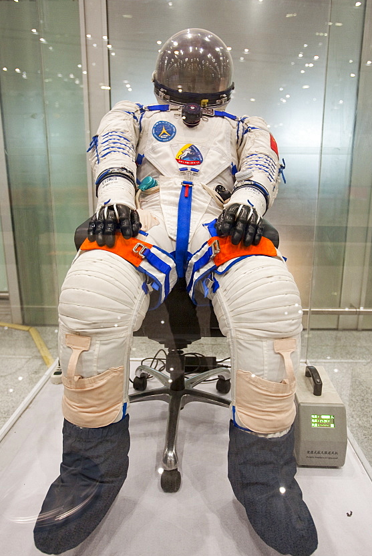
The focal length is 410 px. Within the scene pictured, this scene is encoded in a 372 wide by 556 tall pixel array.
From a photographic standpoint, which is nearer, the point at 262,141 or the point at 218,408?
the point at 262,141

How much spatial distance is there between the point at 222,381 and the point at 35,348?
992mm

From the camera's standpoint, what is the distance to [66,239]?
2175 mm

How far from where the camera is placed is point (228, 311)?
37.4 inches

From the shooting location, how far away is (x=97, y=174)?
119 centimetres

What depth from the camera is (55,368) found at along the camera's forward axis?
1.79 m

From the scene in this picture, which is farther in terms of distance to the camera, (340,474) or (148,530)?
(340,474)

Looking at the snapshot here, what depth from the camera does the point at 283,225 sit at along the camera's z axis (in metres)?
2.05

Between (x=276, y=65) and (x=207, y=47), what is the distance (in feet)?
2.12

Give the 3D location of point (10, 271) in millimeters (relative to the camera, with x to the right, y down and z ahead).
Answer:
(-790, -27, 1860)

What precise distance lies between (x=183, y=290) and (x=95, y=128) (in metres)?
1.15

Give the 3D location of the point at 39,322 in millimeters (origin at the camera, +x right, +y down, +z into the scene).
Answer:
(-752, 230, 2126)

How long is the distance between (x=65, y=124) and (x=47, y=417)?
54.2 inches

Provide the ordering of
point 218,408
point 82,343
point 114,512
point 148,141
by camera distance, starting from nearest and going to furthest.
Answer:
point 82,343, point 114,512, point 148,141, point 218,408

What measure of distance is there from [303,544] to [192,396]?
0.65 meters

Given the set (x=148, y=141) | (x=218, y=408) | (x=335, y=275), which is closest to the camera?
(x=148, y=141)

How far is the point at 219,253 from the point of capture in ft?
3.27

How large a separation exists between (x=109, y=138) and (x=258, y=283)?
2.08 feet

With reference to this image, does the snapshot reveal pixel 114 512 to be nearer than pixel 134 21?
Yes

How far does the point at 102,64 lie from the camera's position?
72.1 inches

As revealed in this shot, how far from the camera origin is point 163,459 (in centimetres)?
119

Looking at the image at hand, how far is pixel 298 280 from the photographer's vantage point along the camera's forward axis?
2091mm

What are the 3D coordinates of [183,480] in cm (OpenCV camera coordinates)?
(-1, 58, 117)
